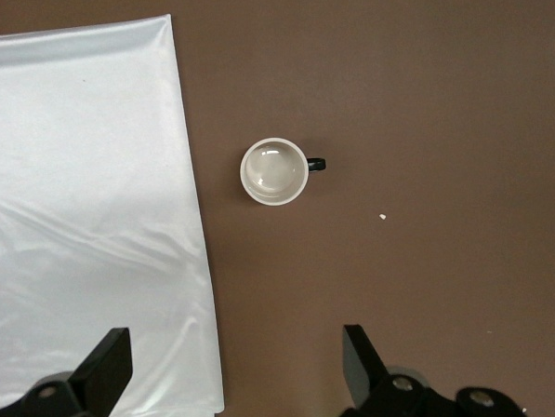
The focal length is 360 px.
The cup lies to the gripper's right.
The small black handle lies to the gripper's right.
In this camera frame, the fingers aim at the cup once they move up.
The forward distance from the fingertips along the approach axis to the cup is 16.8 inches.
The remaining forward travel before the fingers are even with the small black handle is 16.0 inches.
